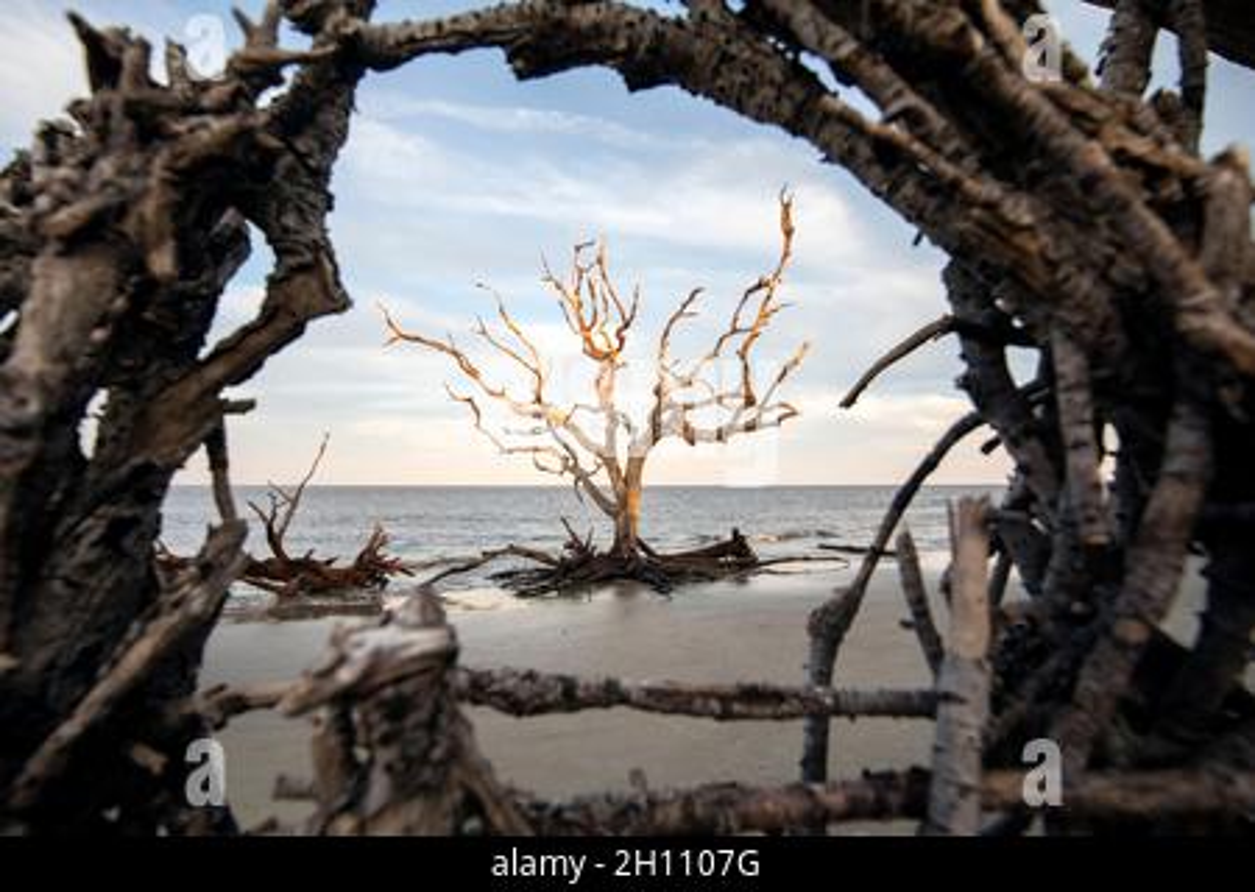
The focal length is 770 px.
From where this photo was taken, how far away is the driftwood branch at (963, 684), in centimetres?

115.2 centimetres or so.

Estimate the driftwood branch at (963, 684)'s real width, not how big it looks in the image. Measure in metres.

Around 0.075 metres, I'd say.

